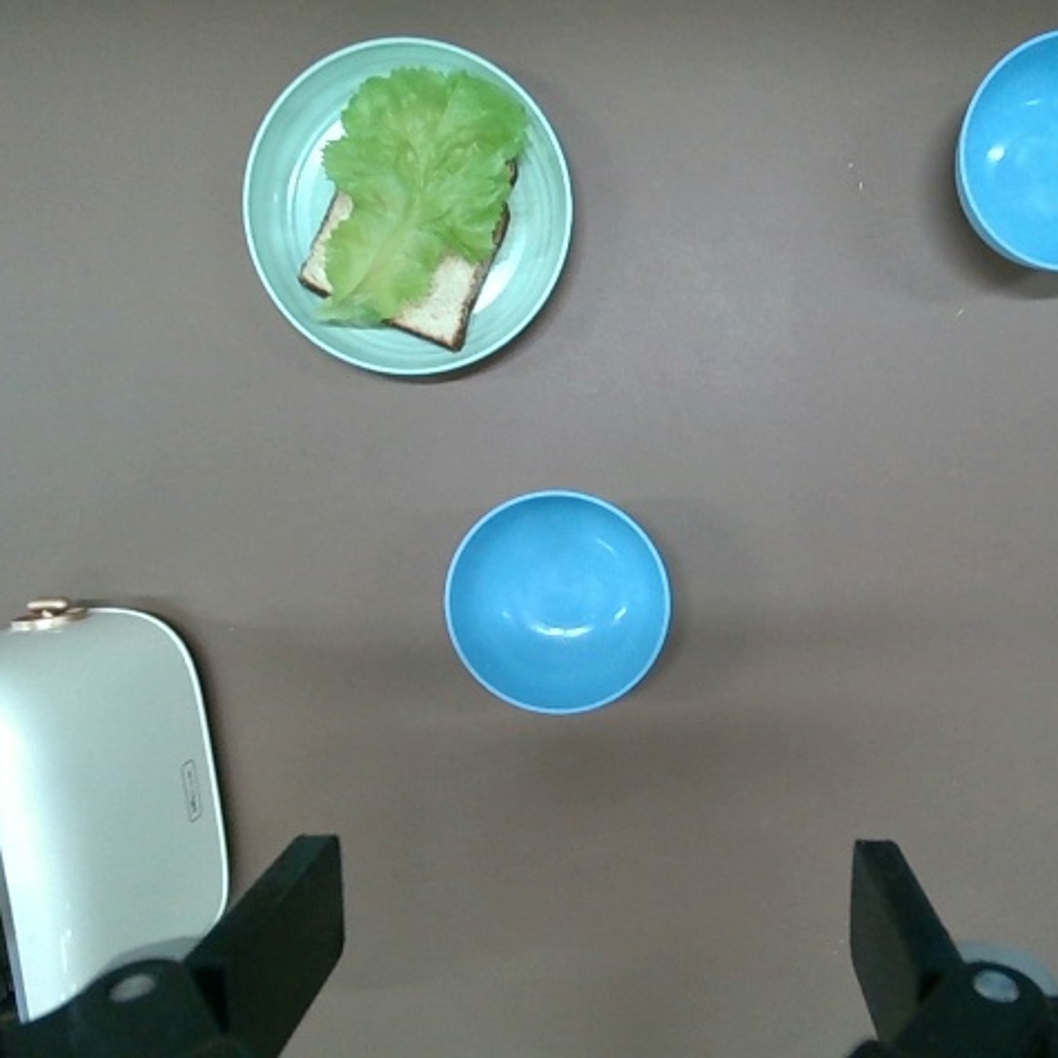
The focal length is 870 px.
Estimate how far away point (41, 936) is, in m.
0.430
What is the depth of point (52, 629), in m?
0.520
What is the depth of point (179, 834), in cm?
52.4
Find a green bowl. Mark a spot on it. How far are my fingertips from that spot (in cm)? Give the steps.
Where the fingertips would meet: pixel (600, 859), depth ≈ 16.4 cm
Green bowl: pixel (288, 190), depth ≈ 53.4 cm
Forward = object depth − fingertip depth = 53.4 − 16.4 = 37.0 cm
Right of the fingertips ≈ -21.8 cm
Down from the fingertips ≈ -27.6 cm
Total distance = √(forward² + right² + down²) = √(37.0² + (-21.8)² + (-27.6)²) = 51.0 cm
